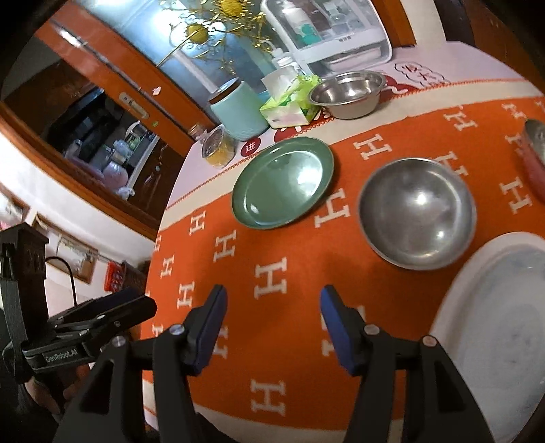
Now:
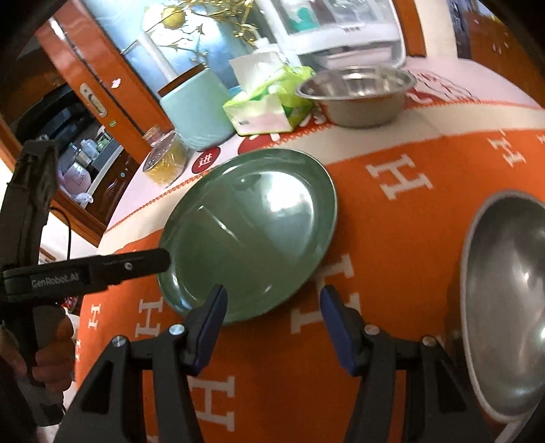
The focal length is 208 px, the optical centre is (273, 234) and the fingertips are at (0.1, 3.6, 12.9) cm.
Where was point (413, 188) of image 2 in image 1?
[379, 153]
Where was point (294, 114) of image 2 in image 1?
[309, 112]
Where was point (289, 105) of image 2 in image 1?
[304, 108]
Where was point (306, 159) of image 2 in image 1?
[317, 142]
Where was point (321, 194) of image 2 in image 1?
[325, 160]
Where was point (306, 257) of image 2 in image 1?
[314, 196]
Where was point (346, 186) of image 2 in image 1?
[340, 156]
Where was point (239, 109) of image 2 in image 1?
[271, 111]
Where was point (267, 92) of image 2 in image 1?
[289, 100]
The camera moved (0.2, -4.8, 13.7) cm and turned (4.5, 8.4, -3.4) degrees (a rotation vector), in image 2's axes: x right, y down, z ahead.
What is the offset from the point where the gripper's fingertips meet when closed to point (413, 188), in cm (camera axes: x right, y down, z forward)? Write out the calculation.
Match in image 1: (379, 153)
Lens distortion: noticeable, but triangulation still works here
Without the rotation = (379, 153) rotated by (-4.5, -8.4, 3.4) degrees = (345, 180)
Disparity in x = 345 - 413 = -68 px
Pixels from centre = 345 - 273 = 72 px
Depth = (focal length · move right - pixels from centre · move ahead) / disparity = (208 · 0.2 - 72 · 13.7) / (-68) = (41.6 - 986.4) / (-68) = -944.8 / (-68) = 13.9 cm
Right of the camera ≈ 11.3 cm
Down from the camera ≈ -3.7 cm
Offset = (right, down, depth) - fingertips = (11.3, -3.7, 13.9) - (0.1, 3.6, 12.9) = (11.2, -7.3, 1.0) cm
If I closed now, would that point be between the fingertips? no
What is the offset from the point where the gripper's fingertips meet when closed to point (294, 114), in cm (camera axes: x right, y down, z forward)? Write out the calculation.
Match in image 1: (309, 112)
Lens distortion: too large to triangulate
Depth ≈ 23.8 cm
Right of the camera ≈ 2.8 cm
Down from the camera ≈ -15.7 cm
Offset = (right, down, depth) - fingertips = (2.8, -15.7, 23.8) - (0.1, 3.6, 12.9) = (2.7, -19.3, 10.9) cm
If I closed now, would that point be between the fingertips? no
